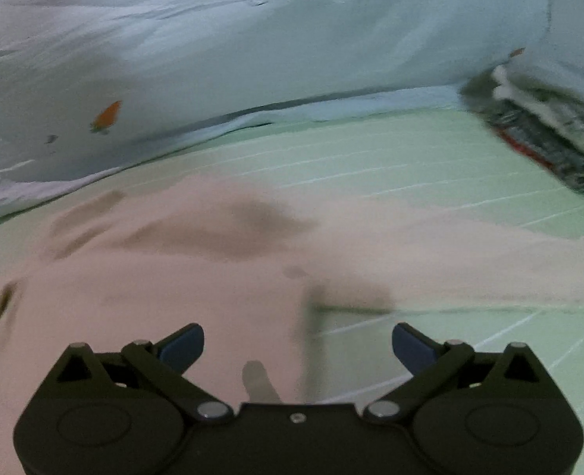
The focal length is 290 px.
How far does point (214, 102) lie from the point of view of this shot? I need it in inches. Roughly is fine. about 14 inches
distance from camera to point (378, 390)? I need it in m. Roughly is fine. about 0.15 metres
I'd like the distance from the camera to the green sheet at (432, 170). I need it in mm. about 318 millimetres
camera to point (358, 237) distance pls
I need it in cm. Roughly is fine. about 24 centimetres
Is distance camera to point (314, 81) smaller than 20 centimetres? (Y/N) N
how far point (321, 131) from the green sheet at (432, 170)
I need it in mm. about 170 millimetres
